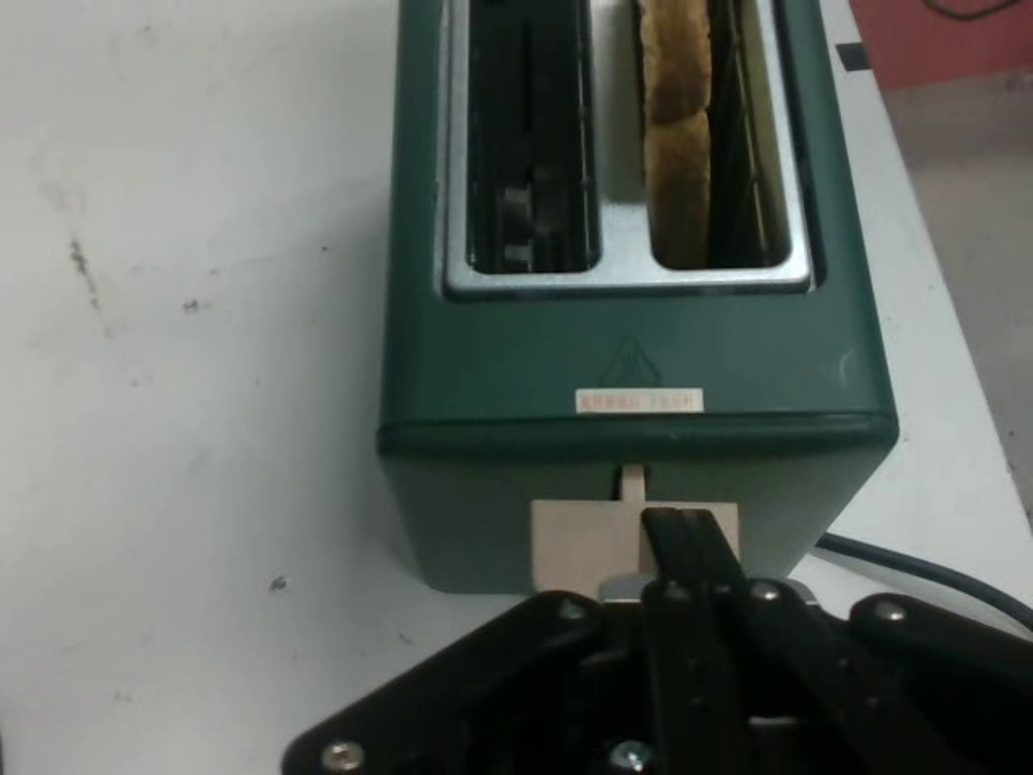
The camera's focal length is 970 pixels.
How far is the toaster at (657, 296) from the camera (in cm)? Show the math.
Real size ≈ 12.3 cm
Edges: (388, 296), (872, 296)
Size in the image = 872 - 388 = 484 px
Depth = focal length · real size / size in the image = 970 · 12.3 / 484 = 24.7 cm
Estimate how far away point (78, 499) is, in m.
0.399
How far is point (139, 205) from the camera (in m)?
0.465
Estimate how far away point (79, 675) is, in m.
0.368
